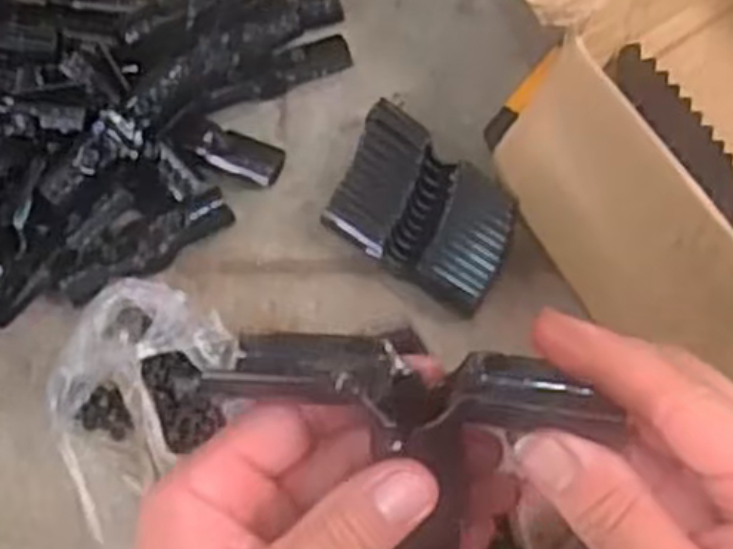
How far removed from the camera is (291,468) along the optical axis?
0.361 metres

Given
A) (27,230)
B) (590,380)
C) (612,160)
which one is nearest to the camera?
(590,380)

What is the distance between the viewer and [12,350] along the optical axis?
783 millimetres

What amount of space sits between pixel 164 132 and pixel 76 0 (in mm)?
150

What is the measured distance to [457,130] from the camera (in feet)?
2.685

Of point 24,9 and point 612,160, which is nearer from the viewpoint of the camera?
point 612,160

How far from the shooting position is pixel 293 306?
2.596 feet

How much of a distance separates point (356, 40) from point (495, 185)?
178 mm

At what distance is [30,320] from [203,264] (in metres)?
0.127

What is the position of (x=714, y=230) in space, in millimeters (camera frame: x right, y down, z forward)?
(216, -27, 656)

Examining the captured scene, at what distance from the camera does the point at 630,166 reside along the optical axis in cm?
68.8

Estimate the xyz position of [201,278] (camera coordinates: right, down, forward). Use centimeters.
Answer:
(-12.0, 0.2, 79.6)

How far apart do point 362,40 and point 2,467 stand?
1.372ft

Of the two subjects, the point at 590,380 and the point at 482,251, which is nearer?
the point at 590,380

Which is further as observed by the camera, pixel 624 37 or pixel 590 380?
pixel 624 37

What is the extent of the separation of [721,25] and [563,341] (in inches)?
23.39

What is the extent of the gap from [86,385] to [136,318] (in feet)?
0.190

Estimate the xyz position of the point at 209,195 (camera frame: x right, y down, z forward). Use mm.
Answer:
(-116, -59, 802)

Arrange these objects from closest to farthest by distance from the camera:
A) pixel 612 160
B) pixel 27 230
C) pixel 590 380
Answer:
pixel 590 380
pixel 612 160
pixel 27 230

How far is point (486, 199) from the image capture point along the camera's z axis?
78.4cm

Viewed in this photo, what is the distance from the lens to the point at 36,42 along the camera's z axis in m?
0.813

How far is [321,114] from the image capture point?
2.749 ft

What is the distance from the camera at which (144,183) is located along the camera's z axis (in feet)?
2.592
